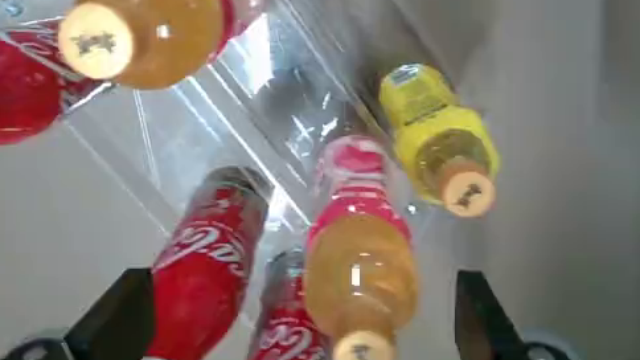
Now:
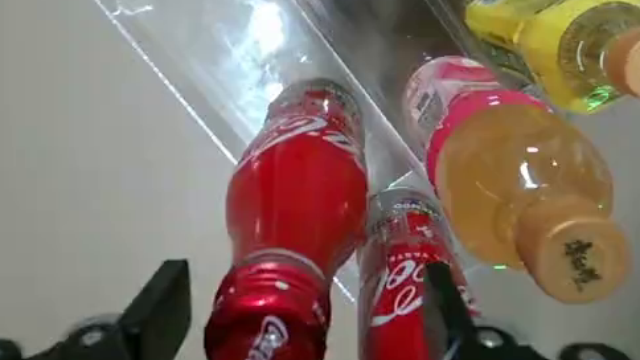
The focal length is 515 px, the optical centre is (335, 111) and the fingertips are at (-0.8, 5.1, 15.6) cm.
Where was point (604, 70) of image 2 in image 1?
[436, 188]
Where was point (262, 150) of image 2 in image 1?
[164, 264]
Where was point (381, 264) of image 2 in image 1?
[265, 323]
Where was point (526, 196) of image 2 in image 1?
[349, 299]
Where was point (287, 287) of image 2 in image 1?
out of view
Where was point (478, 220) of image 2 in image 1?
[321, 309]
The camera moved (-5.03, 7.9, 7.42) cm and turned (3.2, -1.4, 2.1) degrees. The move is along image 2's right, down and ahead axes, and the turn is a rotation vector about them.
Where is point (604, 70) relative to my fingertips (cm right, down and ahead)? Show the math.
In image 1: (436, 188)
Lens distortion: small
With the camera's turn undone = (436, 188) rotated by (-3.2, 1.4, -2.1) degrees = (454, 214)
Parallax in x = 454 - 604 = -150 px
Pixels from centre = 454 - 335 = 119 px
Depth = (focal length * move right - pixels from centre * move ahead) / parallax = (515 * (-5.03) - 119 * 7.42) / (-150) = (-2590.45 - 882.98) / (-150) = -3473.43 / (-150) = 23.2 cm
Right of the camera = (x - centre x) * depth / focal length = (604 - 335) * 23.2 / 515 = 12.1 cm
Down from the camera = (y - centre y) * depth / focal length = (70 - 111) * 23.2 / 515 = -1.8 cm
From the fingertips = (right, down, depth) - fingertips = (12.1, -1.8, 23.2) - (-0.8, 5.1, 15.6) = (12.9, -6.9, 7.6) cm
If I closed now, would that point be between the fingertips? no
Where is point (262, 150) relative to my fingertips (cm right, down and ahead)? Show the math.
In image 1: (164, 264)
Lens distortion: small
With the camera's turn undone = (164, 264) rotated by (-3.2, 1.4, -2.1) degrees = (181, 301)
Parallax in y = 301 - 150 = 151 px
Pixels from centre = 301 - 111 = 190 px
Depth = (focal length * move down - pixels from centre * move ahead) / parallax = (515 * 7.9 - 190 * 7.42) / 151 = (4068.5 - 1409.8) / 151 = 2658.7 / 151 = 17.6 cm
Right of the camera = (x - centre x) * depth / focal length = (262 - 335) * 17.6 / 515 = -2.5 cm
Down from the camera = (y - centre y) * depth / focal length = (150 - 111) * 17.6 / 515 = 1.3 cm
From the fingertips = (right, down, depth) - fingertips = (-2.5, 1.3, 17.6) - (-0.8, 5.1, 15.6) = (-1.7, -3.8, 2.0) cm
If I closed now, would that point be between the fingertips? no
